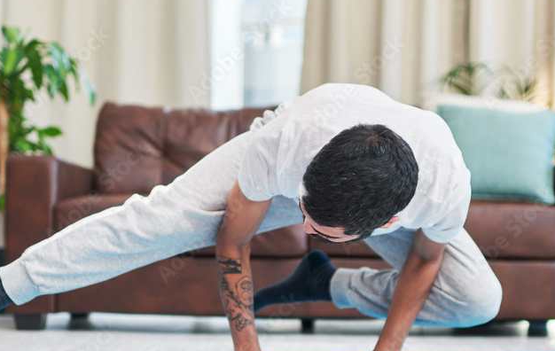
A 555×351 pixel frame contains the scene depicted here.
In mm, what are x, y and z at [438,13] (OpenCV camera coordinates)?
(862, -864, 3687)

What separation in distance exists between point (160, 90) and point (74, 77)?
59cm

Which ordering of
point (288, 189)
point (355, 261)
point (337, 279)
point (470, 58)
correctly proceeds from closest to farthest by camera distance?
point (288, 189) < point (337, 279) < point (355, 261) < point (470, 58)

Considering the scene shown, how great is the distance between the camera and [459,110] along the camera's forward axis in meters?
2.84

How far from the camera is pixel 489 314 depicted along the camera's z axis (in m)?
1.54

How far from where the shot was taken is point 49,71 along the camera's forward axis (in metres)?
2.89

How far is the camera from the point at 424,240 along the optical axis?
145 cm

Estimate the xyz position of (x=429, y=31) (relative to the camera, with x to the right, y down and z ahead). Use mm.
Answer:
(800, -756, 3618)

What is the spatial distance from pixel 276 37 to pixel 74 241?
2.63 metres

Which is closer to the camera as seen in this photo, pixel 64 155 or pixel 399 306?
pixel 399 306

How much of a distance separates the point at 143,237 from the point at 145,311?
38.6 inches

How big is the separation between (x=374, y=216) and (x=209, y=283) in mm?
1354

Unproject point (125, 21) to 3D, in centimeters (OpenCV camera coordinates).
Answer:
(-82, -83, 376)

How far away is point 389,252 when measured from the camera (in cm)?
161

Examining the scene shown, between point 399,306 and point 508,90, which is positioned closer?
point 399,306

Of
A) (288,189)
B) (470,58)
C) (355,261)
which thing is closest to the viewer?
(288,189)

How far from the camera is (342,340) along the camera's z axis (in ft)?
7.32

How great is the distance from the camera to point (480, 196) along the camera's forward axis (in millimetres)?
2690

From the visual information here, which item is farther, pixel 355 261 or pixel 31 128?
pixel 31 128

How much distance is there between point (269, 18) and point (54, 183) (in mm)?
1875

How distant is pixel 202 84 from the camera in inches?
148

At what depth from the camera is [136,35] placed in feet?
12.4

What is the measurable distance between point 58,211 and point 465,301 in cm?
149
